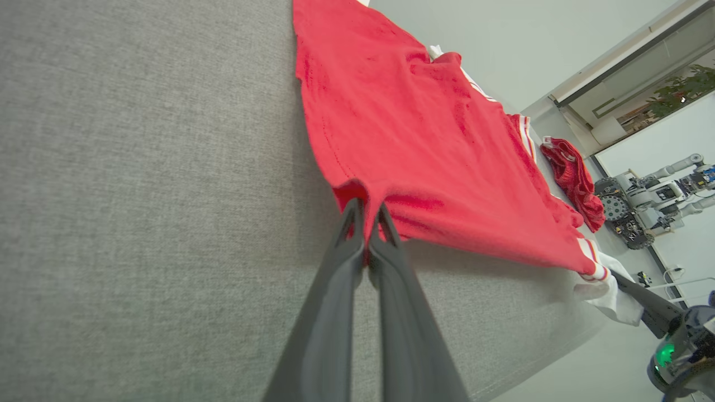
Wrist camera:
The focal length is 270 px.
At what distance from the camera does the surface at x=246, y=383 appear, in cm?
About 12.0 centimeters from the camera.

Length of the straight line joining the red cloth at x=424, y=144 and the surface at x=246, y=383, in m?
Around 0.216 meters, point to point.

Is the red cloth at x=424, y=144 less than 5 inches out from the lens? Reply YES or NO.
NO.

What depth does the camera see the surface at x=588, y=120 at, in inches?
The surface at x=588, y=120 sits about 160.2 inches away.

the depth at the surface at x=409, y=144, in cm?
The camera is 24.2 centimeters from the surface at x=409, y=144.

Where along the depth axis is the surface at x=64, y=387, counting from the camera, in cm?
About 8.7 centimeters.

